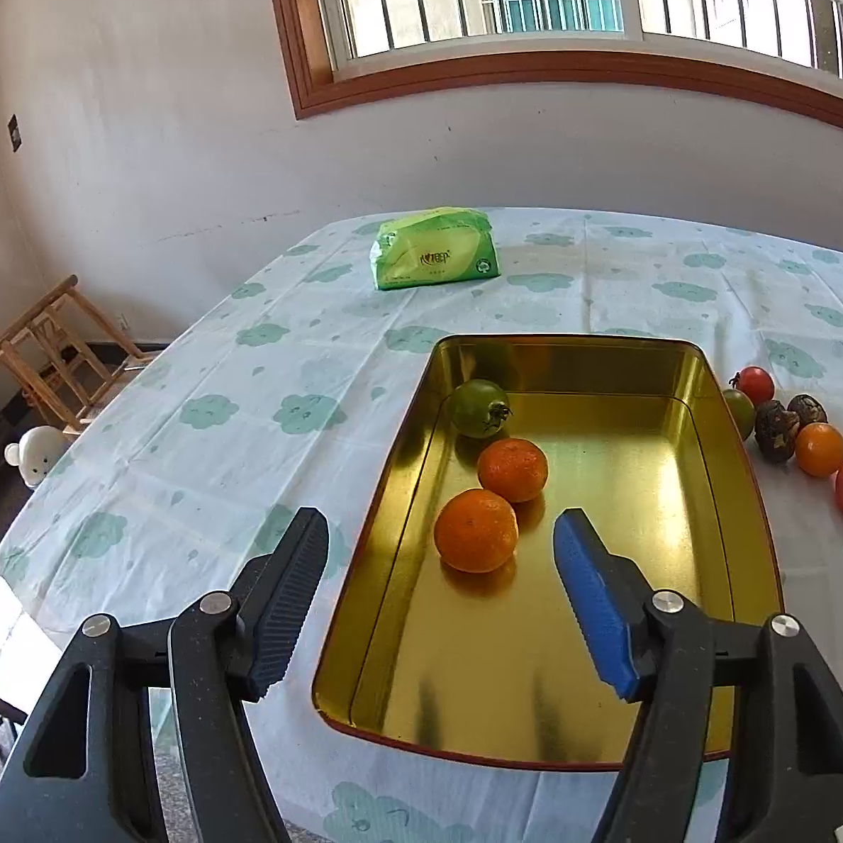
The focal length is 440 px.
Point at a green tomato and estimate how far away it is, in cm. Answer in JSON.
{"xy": [478, 408], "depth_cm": 25.9}
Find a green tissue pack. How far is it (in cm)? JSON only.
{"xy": [434, 256], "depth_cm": 44.1}
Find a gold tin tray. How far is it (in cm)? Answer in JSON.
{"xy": [712, 525], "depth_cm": 19.9}
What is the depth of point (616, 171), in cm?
72.4
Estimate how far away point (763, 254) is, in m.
0.456
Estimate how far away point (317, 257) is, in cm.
59.5
